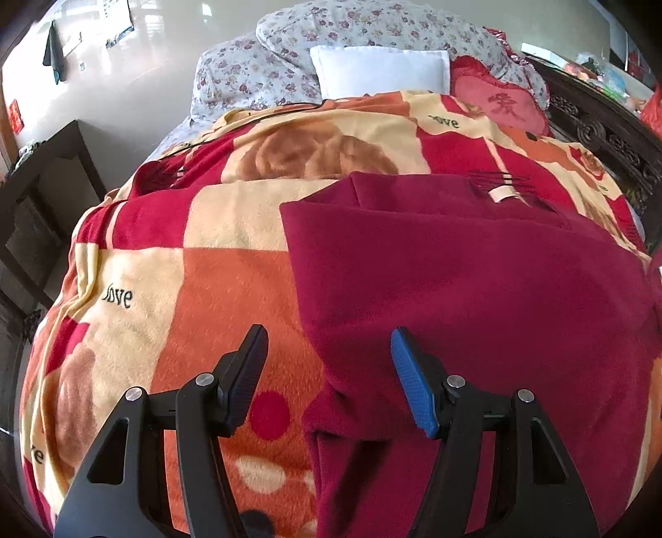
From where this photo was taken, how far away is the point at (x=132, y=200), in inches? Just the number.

8.8

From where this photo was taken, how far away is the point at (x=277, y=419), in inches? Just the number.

5.4

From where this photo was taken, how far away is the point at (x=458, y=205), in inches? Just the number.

6.8

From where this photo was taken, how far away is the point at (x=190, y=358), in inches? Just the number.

6.0

